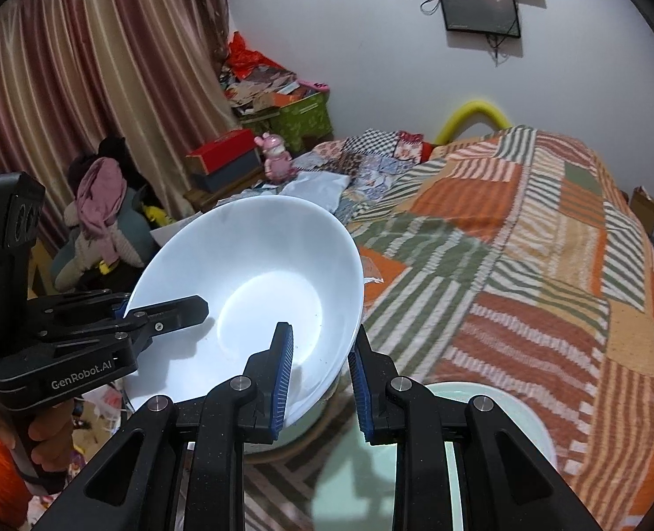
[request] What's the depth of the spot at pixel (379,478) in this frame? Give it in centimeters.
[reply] 17 cm
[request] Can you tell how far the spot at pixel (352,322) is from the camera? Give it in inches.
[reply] 4 in
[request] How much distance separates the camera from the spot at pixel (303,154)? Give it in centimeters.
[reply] 123 cm
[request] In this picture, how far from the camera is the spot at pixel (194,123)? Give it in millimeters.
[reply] 1393 mm
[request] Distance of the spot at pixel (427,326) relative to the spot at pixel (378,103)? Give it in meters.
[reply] 1.63 m
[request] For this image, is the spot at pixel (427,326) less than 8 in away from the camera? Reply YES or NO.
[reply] NO
